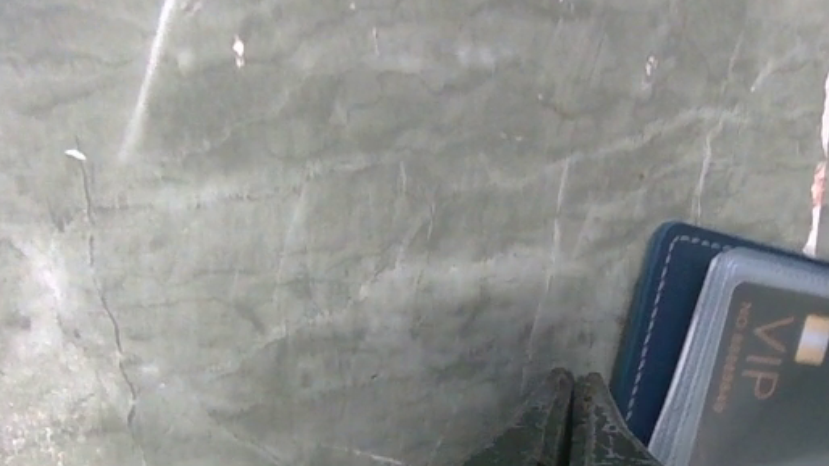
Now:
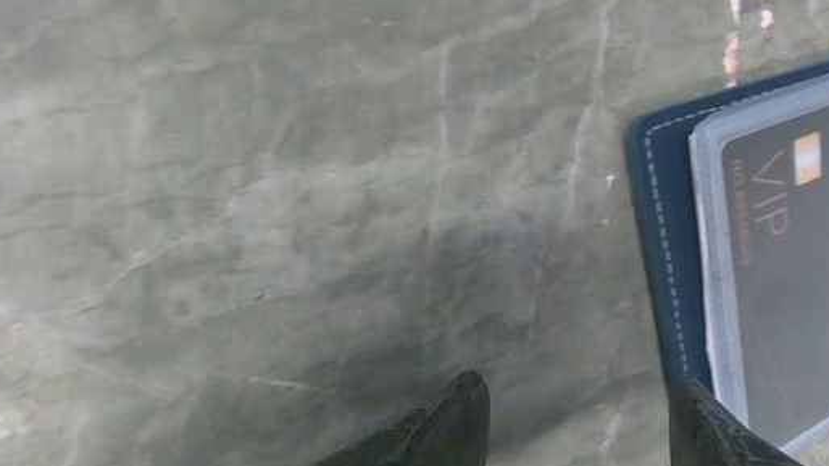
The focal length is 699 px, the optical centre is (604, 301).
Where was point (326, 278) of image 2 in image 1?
[435, 362]
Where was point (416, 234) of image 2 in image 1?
[521, 328]
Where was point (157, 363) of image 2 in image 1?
[275, 430]
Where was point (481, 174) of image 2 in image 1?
[584, 277]
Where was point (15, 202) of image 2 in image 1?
[183, 275]
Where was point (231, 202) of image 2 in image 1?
[363, 287]
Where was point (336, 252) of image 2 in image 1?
[447, 339]
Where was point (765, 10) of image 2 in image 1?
out of view
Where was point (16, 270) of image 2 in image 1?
[173, 335]
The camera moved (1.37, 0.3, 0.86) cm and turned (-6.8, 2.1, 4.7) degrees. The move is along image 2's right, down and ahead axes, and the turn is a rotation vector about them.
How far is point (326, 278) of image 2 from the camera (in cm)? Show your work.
Same point in image 1: (435, 362)
Lens distortion: small
With the camera's turn undone = (435, 362) rotated by (6.8, -2.1, -4.7) degrees = (411, 294)
Disparity in x = 411 - 326 = 85 px
Pixels from centre = 411 - 604 = -193 px
Depth = (focal length * move right - pixels from centre * move ahead) / disparity = (699 * 1.37 - (-193) * 0.86) / 85 = (957.63 - (-165.98)) / 85 = 1123.61 / 85 = 13.2 cm
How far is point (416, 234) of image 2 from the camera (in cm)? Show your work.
Same point in image 1: (521, 328)
Lens distortion: small
With the camera's turn undone = (521, 328) rotated by (6.8, -2.1, -4.7) degrees = (494, 253)
Disparity in x = 494 - 416 = 78 px
Pixels from centre = 494 - 604 = -110 px
Depth = (focal length * move right - pixels from centre * move ahead) / disparity = (699 * 1.37 - (-110) * 0.86) / 78 = (957.63 - (-94.6)) / 78 = 1052.23 / 78 = 13.5 cm
